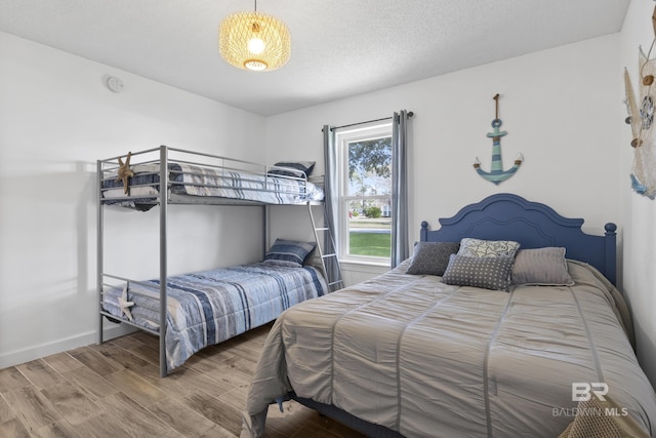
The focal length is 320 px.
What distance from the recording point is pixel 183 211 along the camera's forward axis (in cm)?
347

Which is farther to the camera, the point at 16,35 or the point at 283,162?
the point at 283,162

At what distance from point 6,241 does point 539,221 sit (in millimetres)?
4104

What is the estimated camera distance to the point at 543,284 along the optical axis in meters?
2.13

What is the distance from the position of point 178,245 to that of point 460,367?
3.10 metres

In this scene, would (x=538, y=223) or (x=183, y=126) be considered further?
(x=183, y=126)

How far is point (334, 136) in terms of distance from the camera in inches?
150

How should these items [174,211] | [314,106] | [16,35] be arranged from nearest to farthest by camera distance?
[16,35] → [174,211] → [314,106]

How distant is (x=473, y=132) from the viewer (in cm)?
296

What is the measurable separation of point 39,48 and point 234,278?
95.3 inches

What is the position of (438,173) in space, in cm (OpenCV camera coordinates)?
(108, -44, 315)

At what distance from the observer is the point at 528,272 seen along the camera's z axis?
2.18m

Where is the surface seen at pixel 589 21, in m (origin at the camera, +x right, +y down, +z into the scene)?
(1.85, -1.40, 2.27)

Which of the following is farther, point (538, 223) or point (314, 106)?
point (314, 106)

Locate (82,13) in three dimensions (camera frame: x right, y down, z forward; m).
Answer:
(-1.66, -1.38, 2.17)

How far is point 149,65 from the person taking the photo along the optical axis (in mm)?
2900

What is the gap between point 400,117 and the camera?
326 centimetres

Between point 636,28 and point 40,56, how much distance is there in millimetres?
4149

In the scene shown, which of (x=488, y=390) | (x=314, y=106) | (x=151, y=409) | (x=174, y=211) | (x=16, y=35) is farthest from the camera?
(x=314, y=106)

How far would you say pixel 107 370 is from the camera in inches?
92.0

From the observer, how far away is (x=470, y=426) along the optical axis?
3.67 ft

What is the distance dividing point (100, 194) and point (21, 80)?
0.98 meters

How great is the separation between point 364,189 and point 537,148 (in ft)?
5.63
